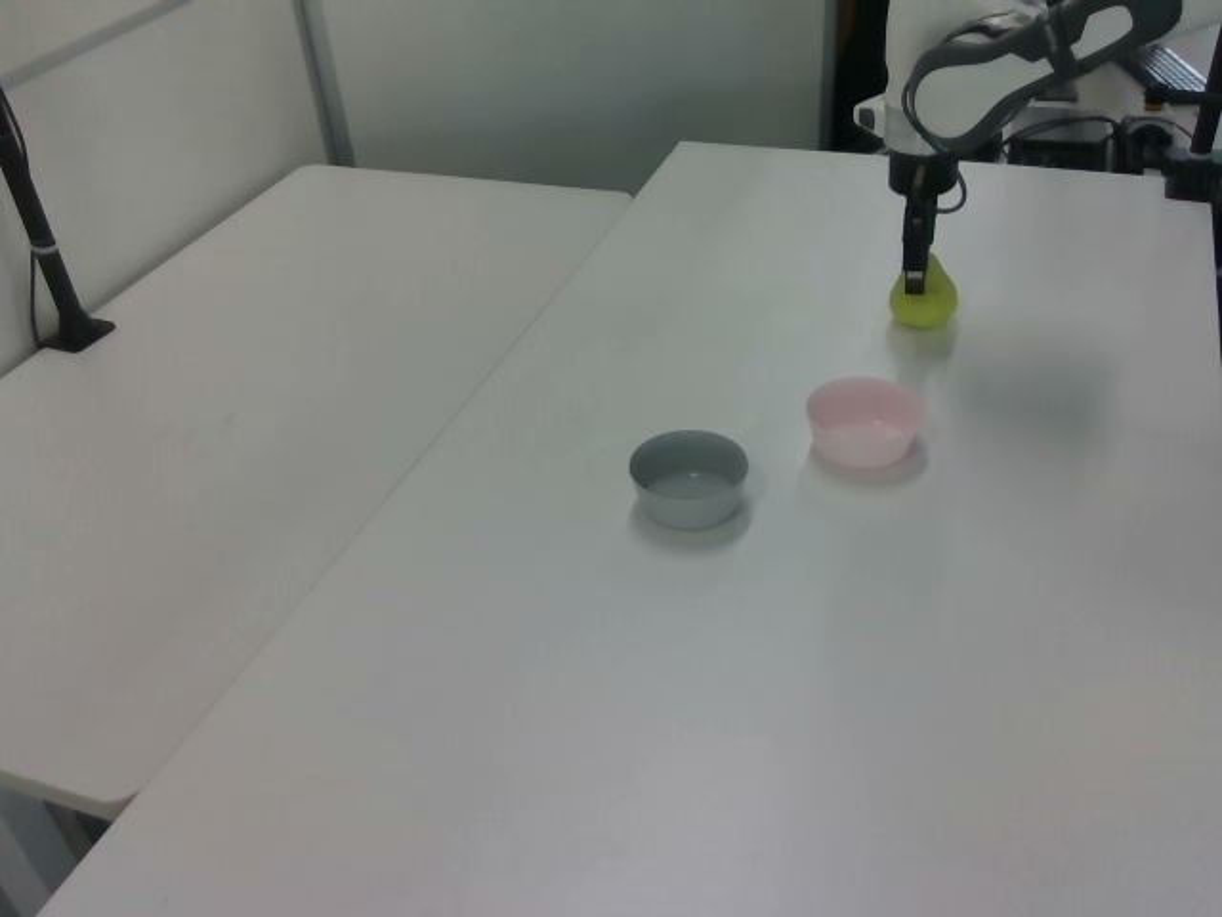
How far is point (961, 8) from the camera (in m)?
1.142
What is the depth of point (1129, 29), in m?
0.974
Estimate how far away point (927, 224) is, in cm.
126.6
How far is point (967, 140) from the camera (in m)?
1.104
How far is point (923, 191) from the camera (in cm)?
127.3
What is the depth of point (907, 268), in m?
1.295
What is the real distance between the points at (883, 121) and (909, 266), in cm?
16.0
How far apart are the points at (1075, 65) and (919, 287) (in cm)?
35.1
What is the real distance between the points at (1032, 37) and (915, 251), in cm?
29.9
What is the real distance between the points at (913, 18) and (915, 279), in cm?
29.1
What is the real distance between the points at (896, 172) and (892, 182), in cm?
1.5
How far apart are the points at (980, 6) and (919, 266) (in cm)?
27.8
